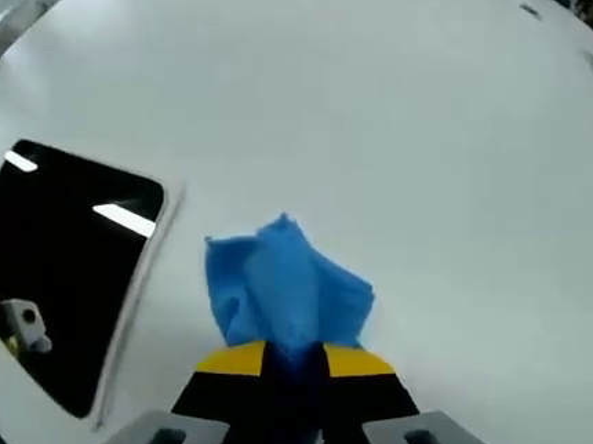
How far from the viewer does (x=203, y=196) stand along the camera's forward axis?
165mm

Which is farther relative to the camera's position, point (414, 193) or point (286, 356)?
point (414, 193)

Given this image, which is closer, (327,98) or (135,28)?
(327,98)

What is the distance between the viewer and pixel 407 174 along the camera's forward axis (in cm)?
16.9

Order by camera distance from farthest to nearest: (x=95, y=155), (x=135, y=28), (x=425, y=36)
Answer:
(x=135, y=28)
(x=425, y=36)
(x=95, y=155)

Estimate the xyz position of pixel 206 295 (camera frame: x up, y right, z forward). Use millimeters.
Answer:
(-39, -46, 143)

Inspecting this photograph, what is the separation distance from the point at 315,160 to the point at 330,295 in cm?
8.5

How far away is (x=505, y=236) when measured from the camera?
15.3 centimetres

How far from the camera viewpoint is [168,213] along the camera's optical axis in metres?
0.155

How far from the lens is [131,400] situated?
11.9 centimetres

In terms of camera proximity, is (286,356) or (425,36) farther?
(425,36)

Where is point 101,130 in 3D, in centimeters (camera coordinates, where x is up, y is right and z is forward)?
(7.4, -15.8, 19.0)

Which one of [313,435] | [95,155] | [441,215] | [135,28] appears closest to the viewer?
[313,435]

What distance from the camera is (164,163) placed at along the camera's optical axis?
17.4cm

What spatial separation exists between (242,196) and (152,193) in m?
0.055

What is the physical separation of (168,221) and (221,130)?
71 mm

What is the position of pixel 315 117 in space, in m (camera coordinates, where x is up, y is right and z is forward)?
(0.070, 0.013, 0.186)

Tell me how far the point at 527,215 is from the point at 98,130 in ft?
1.095

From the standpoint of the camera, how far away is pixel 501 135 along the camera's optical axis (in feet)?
0.603

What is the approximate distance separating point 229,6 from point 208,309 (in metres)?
0.315

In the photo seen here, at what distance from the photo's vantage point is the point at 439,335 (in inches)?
5.24

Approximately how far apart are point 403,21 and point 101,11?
1.500ft

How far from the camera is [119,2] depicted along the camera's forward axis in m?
0.308
